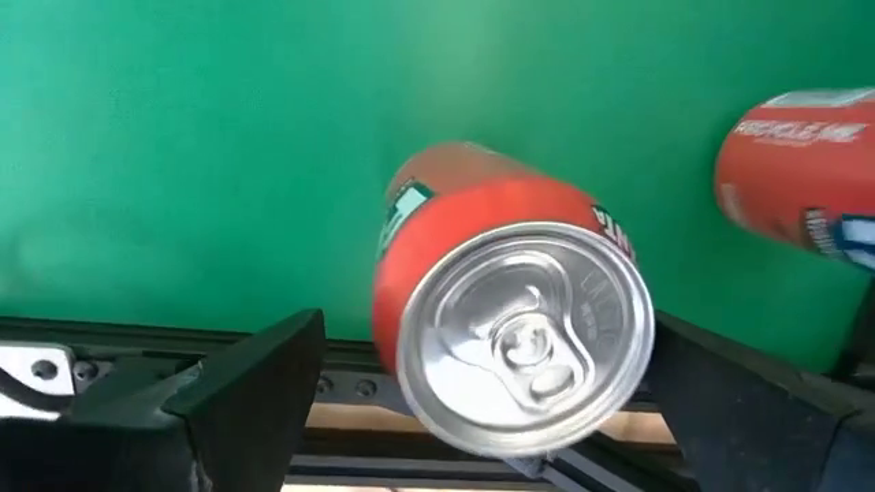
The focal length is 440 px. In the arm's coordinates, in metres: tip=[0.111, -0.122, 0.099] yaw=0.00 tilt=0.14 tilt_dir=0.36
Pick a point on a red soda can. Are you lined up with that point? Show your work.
Red soda can: pixel (513, 328)
Where the gripper would land: (482, 327)
Error right in the picture ≈ 0.002 m
Error up in the picture ≈ 0.008 m
Picture right, in the arm's axes = (cos(yaw), sin(yaw)) = (cos(0.00), sin(0.00)) = (1.000, 0.000)
Picture up, in the arm's axes = (-sin(yaw), cos(yaw)) = (0.000, 1.000)
Move = error right * picture right + error up * picture up = 0.002 * (1.000, 0.000) + 0.008 * (0.000, 1.000) = (0.002, 0.008) m
Target = tip + move = (0.111, -0.122) + (0.002, 0.008) = (0.113, -0.114) m
Distance to move = sqrt(0.002^2 + 0.008^2) = 0.008 m
Lined up (within 0.02 m)? 0.008 < 0.02, so yes
